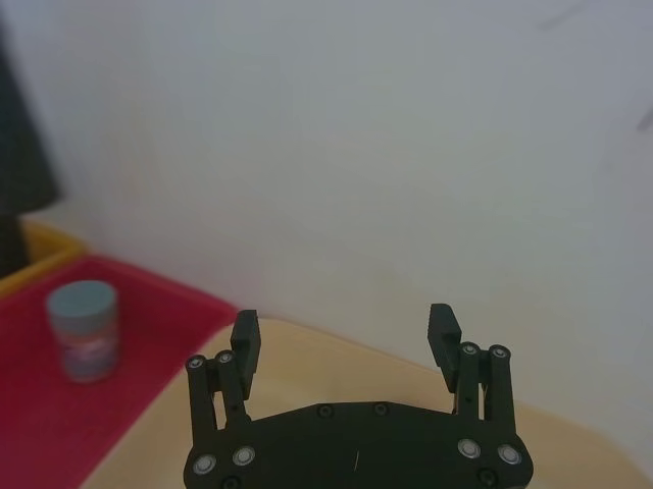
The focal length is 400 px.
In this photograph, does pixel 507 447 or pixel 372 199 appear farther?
pixel 372 199

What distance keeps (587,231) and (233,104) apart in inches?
10.69

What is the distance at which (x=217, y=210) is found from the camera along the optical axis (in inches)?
14.15

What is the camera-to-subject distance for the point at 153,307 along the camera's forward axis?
40.1 cm

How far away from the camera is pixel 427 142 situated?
0.277 meters

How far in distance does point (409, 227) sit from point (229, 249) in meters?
0.168

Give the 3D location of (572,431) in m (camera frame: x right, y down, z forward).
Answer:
(0.197, 0.148, 0.315)

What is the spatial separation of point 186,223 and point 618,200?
34.0cm

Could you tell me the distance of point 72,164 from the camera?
396 mm

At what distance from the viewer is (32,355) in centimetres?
36.4

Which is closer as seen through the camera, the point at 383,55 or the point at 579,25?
the point at 579,25

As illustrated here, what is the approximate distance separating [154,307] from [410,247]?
0.851ft

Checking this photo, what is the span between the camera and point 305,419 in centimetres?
11.2

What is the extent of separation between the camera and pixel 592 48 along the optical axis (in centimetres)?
22.4

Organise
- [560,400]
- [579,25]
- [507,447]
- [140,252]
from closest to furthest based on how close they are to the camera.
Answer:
[507,447] → [579,25] → [560,400] → [140,252]

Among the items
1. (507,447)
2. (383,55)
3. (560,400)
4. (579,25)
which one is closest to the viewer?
(507,447)

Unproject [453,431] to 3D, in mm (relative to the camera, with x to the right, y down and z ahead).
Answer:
(34, 50, 106)

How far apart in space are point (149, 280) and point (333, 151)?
8.96 inches

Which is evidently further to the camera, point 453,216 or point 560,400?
point 560,400

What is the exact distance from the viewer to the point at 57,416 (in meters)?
0.323

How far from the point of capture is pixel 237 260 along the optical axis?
0.375m

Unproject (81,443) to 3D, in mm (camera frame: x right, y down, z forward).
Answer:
(-187, 154, 307)

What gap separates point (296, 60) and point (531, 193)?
0.186 metres
